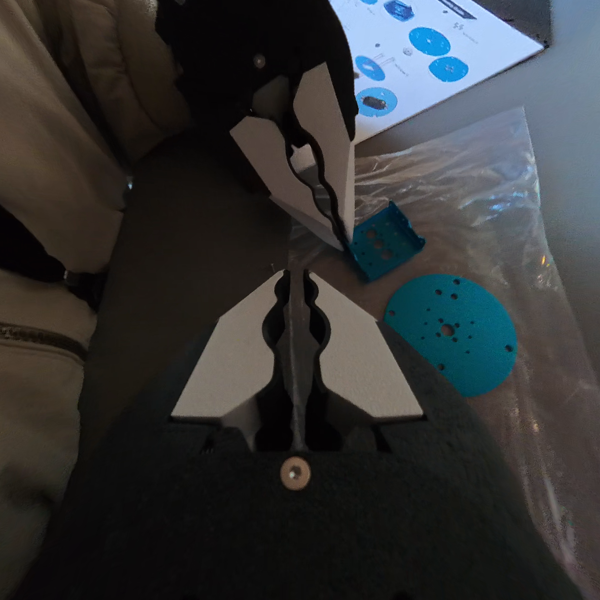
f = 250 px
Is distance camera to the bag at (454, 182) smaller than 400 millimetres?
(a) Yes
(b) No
a
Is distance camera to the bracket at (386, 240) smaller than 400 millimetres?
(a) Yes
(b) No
a
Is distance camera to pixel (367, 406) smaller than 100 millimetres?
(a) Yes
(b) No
a
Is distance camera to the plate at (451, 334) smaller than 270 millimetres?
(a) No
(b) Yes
b
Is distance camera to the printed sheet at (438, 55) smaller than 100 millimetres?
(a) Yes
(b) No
b
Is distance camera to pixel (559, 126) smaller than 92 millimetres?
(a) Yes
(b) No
b
